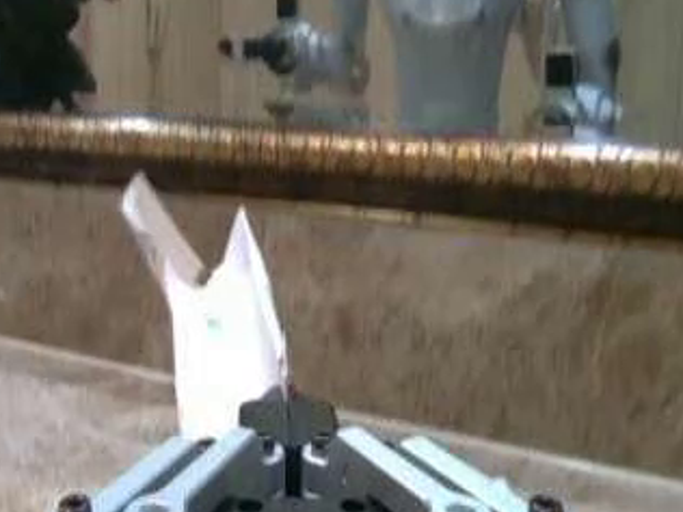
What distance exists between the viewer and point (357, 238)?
0.579 m

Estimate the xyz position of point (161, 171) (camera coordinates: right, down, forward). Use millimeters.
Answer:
(-163, -57, 618)

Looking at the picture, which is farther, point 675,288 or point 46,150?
point 46,150

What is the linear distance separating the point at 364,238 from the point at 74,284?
293mm

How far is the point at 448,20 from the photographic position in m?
1.341

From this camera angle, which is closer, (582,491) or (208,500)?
(208,500)

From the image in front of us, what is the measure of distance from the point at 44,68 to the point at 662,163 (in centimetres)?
154.6

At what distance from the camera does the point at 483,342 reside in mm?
563

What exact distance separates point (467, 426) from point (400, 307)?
85mm

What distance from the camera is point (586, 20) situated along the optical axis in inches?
52.53

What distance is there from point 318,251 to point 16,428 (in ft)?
0.881

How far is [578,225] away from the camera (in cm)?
53.5

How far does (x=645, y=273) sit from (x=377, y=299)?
192 millimetres

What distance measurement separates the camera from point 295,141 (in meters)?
0.574

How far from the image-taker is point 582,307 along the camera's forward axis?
1.773 ft

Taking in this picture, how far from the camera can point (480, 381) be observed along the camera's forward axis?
567 mm

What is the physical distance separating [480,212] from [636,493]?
0.585 feet

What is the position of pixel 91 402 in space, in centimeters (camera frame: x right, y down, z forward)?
(-21.6, 9.5, 59.2)

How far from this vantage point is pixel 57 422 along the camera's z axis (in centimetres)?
55.8

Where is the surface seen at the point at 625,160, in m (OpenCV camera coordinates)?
(0.191, -0.050, 0.507)

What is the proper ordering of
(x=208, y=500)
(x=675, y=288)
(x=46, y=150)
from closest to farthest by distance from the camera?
(x=208, y=500), (x=675, y=288), (x=46, y=150)

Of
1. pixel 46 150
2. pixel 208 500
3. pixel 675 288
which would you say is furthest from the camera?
pixel 46 150
